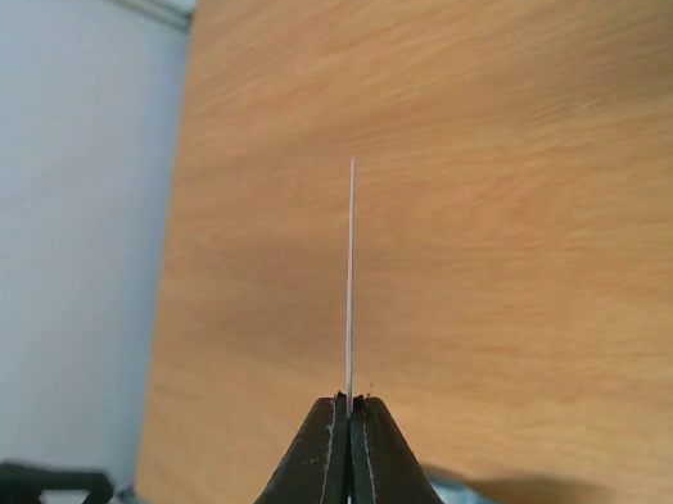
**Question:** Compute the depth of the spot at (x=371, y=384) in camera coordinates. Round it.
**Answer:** 37 centimetres

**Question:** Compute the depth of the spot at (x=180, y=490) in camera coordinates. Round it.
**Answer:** 58 centimetres

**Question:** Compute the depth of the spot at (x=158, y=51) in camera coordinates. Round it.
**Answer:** 78 centimetres

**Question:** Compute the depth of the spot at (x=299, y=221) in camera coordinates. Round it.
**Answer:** 47 centimetres

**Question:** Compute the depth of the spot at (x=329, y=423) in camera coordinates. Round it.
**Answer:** 8 centimetres

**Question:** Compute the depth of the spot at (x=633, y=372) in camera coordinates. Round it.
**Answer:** 24 centimetres

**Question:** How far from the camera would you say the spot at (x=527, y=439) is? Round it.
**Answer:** 28 centimetres

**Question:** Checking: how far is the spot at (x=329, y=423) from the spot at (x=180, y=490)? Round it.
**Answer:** 59 centimetres

